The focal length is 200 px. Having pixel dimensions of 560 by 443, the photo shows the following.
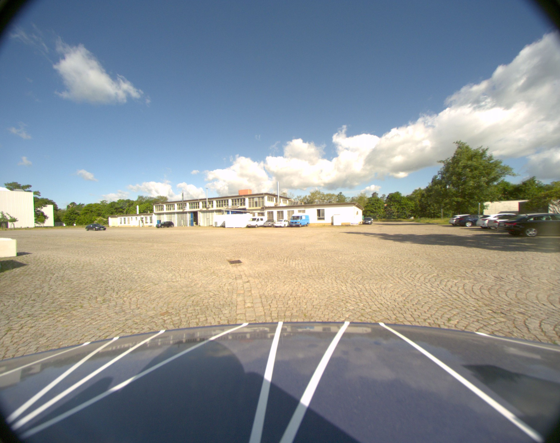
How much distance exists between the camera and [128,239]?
2016 cm

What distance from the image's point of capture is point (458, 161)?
29.1 metres

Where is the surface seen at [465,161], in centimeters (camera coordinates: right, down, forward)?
(2658, -895, 2841)

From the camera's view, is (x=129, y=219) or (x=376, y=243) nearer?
(x=376, y=243)

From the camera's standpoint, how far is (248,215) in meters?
39.1

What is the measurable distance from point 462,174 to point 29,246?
47.9 meters

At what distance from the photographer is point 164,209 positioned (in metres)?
59.4

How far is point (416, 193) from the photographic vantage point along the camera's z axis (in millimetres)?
73191

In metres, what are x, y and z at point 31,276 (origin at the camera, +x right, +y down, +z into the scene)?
(-7.91, 1.66, 6.24)

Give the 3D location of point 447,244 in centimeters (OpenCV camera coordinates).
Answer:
(903, 115, 1064)

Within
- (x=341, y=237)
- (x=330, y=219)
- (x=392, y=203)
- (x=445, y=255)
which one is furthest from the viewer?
(x=392, y=203)

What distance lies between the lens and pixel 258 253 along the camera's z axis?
9.58 meters

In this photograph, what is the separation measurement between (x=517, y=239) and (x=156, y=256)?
66.4ft

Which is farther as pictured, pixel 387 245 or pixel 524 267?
pixel 387 245

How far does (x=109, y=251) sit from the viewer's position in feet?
37.7

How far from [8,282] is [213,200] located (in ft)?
154

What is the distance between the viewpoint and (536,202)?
71.3 feet

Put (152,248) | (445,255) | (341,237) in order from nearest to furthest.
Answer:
1. (445,255)
2. (152,248)
3. (341,237)

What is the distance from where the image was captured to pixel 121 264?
25.8 ft

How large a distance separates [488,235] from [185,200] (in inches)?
2304

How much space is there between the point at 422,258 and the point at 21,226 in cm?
12569

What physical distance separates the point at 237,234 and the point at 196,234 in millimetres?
6182

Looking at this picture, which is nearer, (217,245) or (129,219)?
(217,245)
